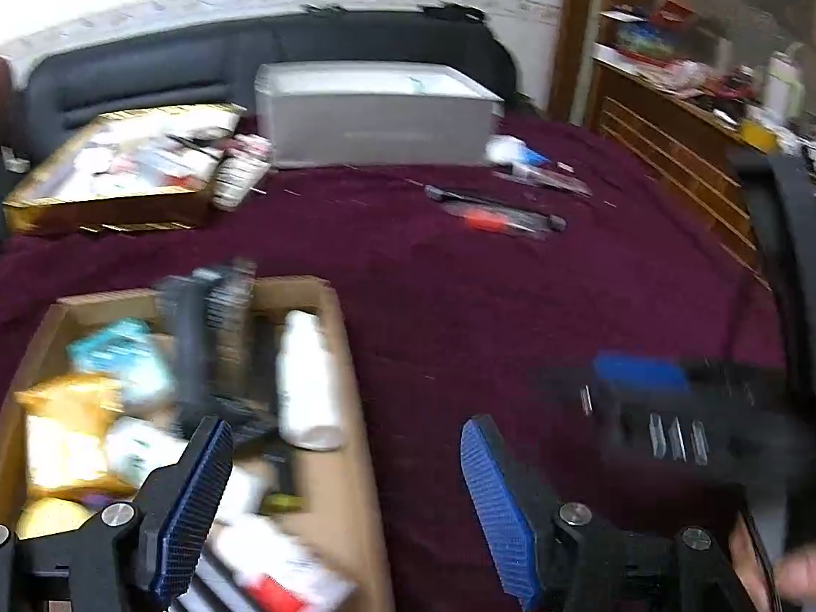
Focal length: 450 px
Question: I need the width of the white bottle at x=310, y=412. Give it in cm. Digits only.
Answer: 3.3

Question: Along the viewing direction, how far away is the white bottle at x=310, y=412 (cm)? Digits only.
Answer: 23.5

